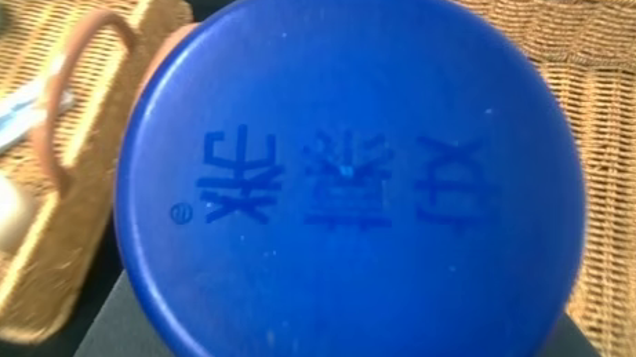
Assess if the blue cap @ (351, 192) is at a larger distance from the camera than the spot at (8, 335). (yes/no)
no
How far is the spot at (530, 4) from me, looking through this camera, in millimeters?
~312 mm
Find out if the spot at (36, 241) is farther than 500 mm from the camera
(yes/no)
no
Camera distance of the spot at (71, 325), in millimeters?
~294 mm
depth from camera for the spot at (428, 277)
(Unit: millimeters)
~58 mm
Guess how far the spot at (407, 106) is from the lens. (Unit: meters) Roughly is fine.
~0.06 m
